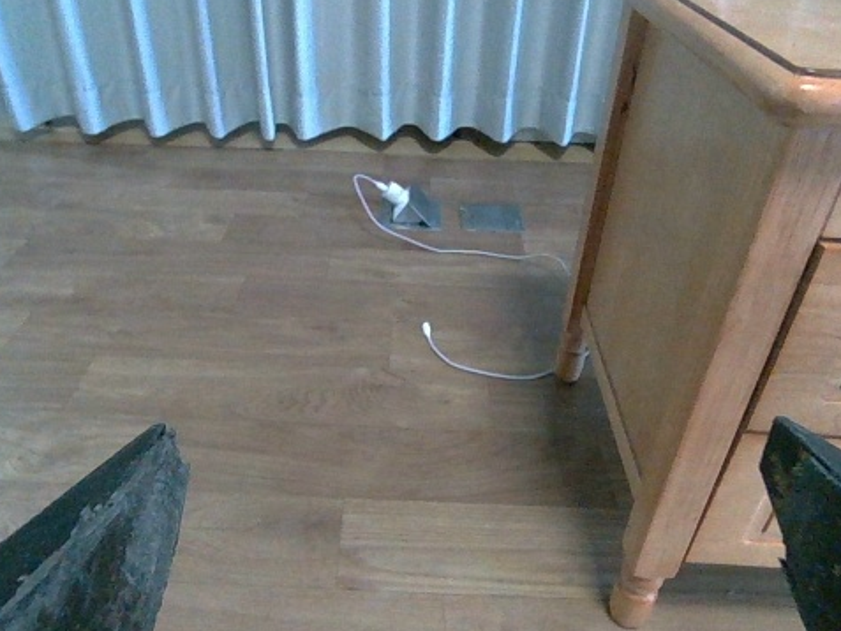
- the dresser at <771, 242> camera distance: 408 millimetres.
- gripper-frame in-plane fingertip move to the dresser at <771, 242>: 211 millimetres to the right, 99 millimetres down.
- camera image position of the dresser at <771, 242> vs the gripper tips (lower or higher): Higher.
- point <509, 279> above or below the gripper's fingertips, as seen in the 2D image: Above.
